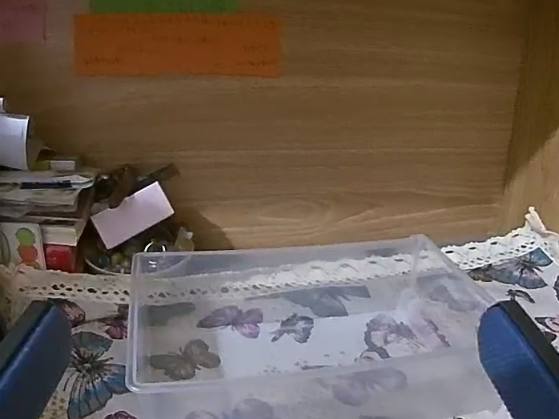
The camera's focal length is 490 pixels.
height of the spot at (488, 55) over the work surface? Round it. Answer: It's 22 centimeters up.
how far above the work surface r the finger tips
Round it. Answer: The tips are 19 centimeters up.
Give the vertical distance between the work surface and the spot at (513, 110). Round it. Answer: Its height is 15 centimeters.
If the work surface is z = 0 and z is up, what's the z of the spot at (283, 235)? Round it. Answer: It's 0 centimeters up.
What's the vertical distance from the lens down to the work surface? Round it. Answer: The camera is at 27 centimeters.
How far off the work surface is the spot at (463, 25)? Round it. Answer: Its height is 25 centimeters.
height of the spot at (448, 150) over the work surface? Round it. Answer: It's 10 centimeters up.
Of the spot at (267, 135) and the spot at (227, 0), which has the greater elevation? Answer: It's the spot at (227, 0).
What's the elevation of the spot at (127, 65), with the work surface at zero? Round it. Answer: Its height is 19 centimeters.
